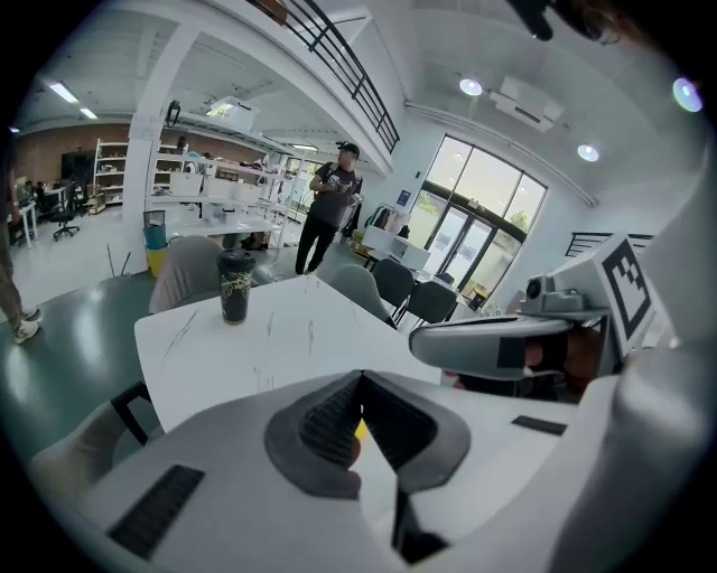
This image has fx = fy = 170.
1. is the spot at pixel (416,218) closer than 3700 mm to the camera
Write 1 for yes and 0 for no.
0
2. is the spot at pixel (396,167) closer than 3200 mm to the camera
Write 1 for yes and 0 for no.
0
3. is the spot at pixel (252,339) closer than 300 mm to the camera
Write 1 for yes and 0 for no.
0
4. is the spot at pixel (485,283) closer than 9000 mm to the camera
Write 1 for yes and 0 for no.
1
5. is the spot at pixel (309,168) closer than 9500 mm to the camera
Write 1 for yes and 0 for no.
1
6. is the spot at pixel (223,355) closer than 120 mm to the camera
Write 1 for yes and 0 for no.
0
